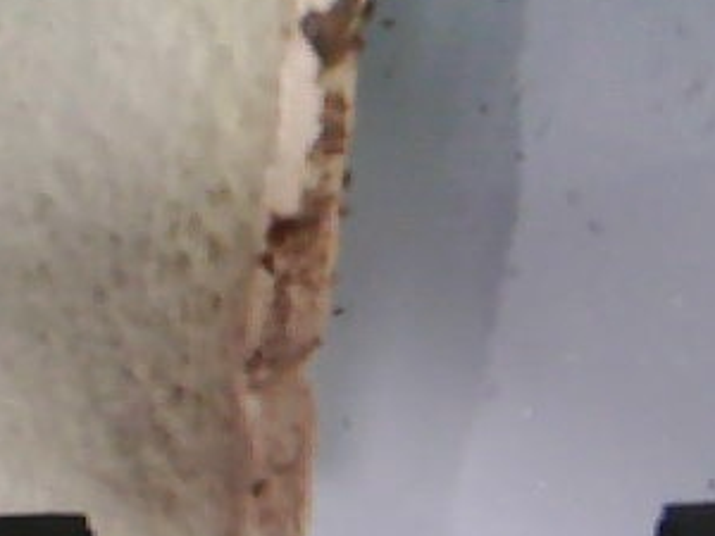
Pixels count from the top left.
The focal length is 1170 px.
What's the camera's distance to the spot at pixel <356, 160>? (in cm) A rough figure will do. 18
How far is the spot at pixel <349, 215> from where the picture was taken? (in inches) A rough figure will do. 7
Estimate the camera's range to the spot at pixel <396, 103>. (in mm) 173
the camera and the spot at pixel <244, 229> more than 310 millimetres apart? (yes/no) no
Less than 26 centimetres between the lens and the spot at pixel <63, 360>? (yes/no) yes
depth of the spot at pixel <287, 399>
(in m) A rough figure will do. 0.14
